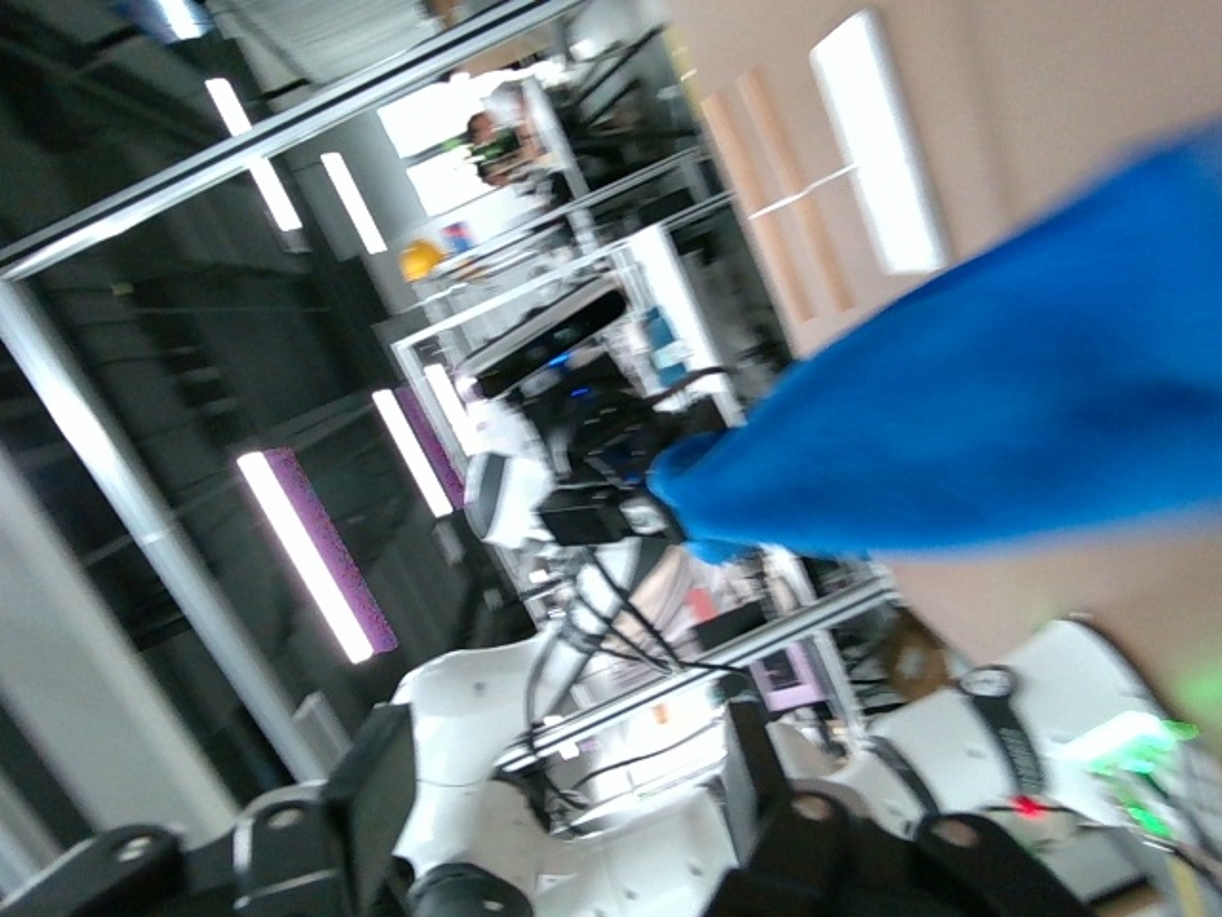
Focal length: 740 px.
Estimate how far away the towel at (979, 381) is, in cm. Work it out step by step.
Real size ≈ 9.8 cm
Opposite edges: (923, 286), (1067, 530)
Size in the image = √((1067 − 923)² + (530 − 286)²) = 283 px
Distance from the camera = focal length × real size ÷ size in the image = 740 × 9.8 ÷ 283 = 25.6 cm
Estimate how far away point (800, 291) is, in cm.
97.3
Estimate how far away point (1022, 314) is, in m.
0.243
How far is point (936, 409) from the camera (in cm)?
26.0
